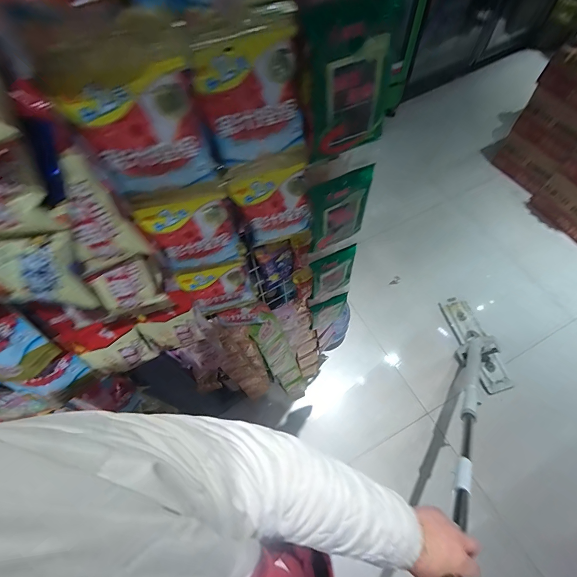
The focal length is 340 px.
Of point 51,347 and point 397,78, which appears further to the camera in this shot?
point 397,78

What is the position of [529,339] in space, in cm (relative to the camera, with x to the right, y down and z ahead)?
(100.1, 21.2, 140.3)

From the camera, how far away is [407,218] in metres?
1.710

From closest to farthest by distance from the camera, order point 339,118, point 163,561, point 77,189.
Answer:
1. point 163,561
2. point 77,189
3. point 339,118

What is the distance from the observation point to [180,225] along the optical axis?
37.2 centimetres

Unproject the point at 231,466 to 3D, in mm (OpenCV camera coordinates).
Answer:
(-43, 133, 253)

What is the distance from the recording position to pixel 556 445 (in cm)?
123.1

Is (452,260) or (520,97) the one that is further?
(520,97)

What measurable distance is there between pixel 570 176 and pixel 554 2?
1280mm

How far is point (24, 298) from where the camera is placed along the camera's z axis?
0.972ft

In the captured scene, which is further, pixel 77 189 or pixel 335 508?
pixel 335 508

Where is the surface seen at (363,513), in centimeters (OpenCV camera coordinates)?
(8.6, 25.7, 38.6)

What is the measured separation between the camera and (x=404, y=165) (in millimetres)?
1853

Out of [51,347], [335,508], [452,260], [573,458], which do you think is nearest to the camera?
[335,508]

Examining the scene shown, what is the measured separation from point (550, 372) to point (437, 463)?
59.5 cm

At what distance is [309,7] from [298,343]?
0.852m

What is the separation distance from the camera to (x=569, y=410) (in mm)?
1258

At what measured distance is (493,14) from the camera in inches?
72.75

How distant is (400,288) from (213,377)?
37.29 inches

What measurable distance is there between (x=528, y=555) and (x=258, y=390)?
104.9 centimetres

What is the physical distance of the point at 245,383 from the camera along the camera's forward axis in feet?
3.554

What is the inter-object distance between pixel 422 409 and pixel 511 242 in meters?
0.973

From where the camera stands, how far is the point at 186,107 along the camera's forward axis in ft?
0.842
